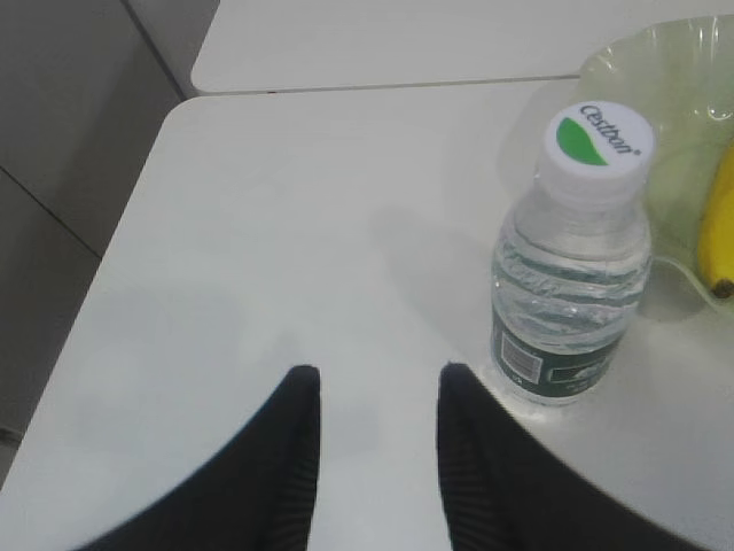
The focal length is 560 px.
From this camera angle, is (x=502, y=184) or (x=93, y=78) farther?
(x=93, y=78)

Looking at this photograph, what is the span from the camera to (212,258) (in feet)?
1.293

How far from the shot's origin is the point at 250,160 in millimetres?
442

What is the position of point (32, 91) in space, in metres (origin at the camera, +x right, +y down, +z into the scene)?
(-0.581, -0.286, 0.986)

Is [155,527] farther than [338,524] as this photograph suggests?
No

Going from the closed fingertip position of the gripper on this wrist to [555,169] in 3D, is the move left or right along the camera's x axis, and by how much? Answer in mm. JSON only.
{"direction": "right", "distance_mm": 52}

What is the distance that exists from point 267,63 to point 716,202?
370mm

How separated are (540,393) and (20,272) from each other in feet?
3.316

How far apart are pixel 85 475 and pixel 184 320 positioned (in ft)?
0.337

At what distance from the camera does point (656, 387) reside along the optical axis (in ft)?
0.972

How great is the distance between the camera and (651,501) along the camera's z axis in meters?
0.268

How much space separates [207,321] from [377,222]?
13.1 centimetres

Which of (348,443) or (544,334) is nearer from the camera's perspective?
(544,334)

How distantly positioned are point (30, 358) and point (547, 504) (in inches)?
45.96

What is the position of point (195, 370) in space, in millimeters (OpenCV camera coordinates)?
(-106, 70, 348)

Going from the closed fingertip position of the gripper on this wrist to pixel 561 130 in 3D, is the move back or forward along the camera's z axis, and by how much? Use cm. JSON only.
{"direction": "forward", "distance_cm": 4.9}

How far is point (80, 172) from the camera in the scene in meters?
1.116

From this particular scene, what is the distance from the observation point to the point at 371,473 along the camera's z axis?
0.296 meters

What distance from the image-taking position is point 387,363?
32.9 centimetres

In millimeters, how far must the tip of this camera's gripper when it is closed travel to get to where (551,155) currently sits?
94

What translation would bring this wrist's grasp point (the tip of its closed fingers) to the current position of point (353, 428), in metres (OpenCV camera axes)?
(-0.011, 0.059, 0.191)

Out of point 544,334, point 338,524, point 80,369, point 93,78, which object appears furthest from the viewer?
point 93,78

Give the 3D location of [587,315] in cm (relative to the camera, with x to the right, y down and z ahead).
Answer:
(8.3, 2.2, 21.3)

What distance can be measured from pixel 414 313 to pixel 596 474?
128 mm

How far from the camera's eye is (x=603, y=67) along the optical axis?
364 mm

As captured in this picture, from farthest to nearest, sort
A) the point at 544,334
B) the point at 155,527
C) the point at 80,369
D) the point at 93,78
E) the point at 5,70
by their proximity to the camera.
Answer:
1. the point at 93,78
2. the point at 5,70
3. the point at 80,369
4. the point at 544,334
5. the point at 155,527

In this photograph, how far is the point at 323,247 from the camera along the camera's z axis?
383mm
